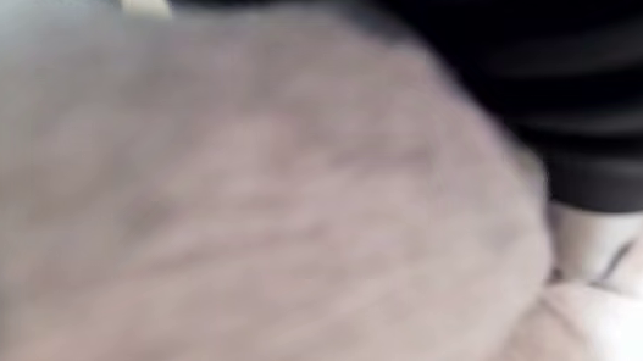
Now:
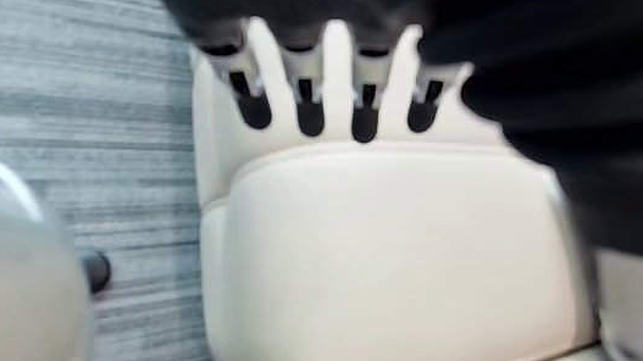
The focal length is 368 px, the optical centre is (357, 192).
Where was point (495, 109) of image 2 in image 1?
on the gripper
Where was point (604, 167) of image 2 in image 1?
on the gripper
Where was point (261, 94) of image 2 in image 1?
moved
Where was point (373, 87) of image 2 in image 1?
moved
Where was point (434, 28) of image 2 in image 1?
on the gripper
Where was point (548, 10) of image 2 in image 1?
on the gripper
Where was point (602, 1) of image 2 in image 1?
on the gripper
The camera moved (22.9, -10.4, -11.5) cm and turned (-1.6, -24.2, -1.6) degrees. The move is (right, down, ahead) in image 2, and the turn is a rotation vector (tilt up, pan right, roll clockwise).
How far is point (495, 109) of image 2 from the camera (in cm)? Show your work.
In image 1: it moves with the camera, so can't triangulate
Estimated depth: about 7.5 cm
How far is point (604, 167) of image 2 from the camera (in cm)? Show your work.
In image 1: it moves with the camera, so can't triangulate
Estimated depth: about 7.4 cm
